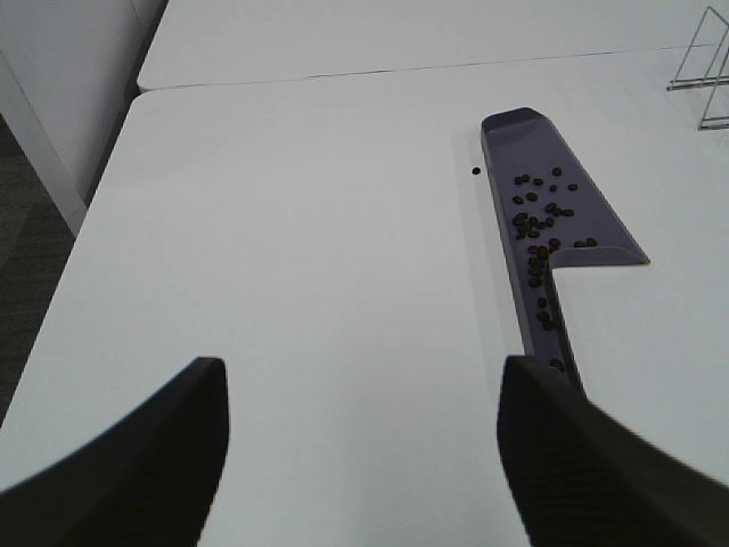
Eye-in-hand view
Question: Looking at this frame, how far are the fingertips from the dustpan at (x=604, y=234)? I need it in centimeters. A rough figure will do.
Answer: Around 43 cm.

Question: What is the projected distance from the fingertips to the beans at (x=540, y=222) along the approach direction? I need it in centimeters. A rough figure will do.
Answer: Around 38 cm.

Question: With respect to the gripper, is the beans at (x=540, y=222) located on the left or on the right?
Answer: Right.

